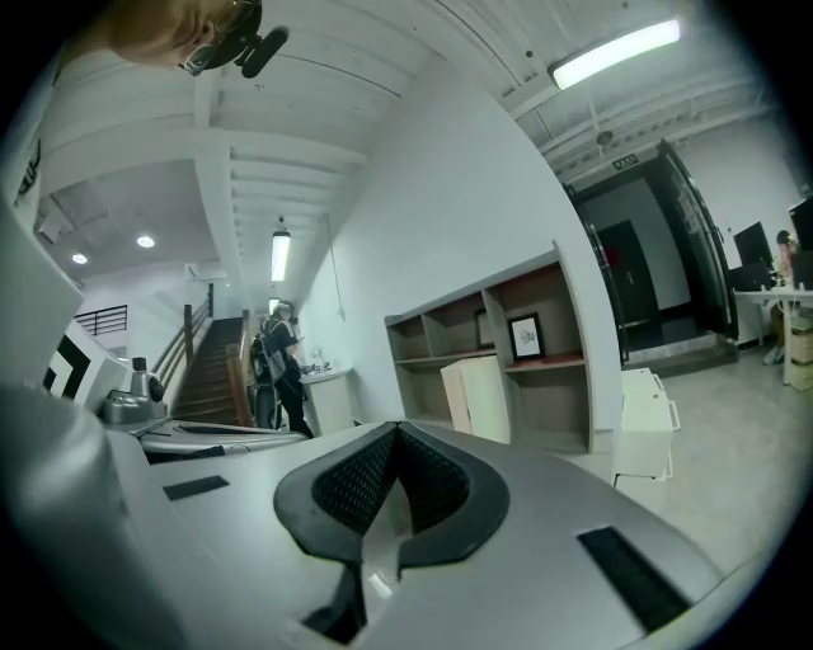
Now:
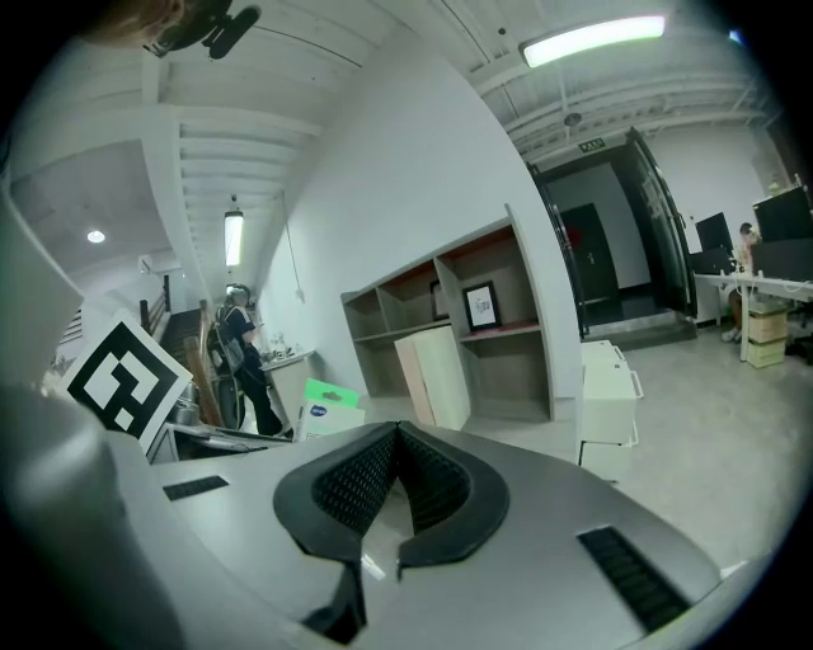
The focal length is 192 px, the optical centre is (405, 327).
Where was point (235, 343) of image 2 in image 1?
[278, 355]
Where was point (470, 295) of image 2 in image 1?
[515, 325]
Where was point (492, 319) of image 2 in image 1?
[536, 350]
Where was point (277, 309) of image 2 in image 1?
[318, 324]
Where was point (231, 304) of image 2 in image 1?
[277, 318]
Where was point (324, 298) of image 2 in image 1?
[366, 319]
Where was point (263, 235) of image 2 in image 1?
[307, 254]
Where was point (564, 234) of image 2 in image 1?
[602, 253]
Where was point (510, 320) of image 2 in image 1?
[554, 352]
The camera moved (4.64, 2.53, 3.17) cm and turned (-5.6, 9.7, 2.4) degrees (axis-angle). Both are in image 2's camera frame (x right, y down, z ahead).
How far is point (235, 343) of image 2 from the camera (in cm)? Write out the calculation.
In image 1: (278, 355)
Lens distortion: too large to triangulate
Estimated depth ≈ 108.1 cm
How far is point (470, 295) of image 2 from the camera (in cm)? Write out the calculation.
In image 1: (515, 325)
Lens distortion: too large to triangulate
Estimated depth ≈ 61.1 cm
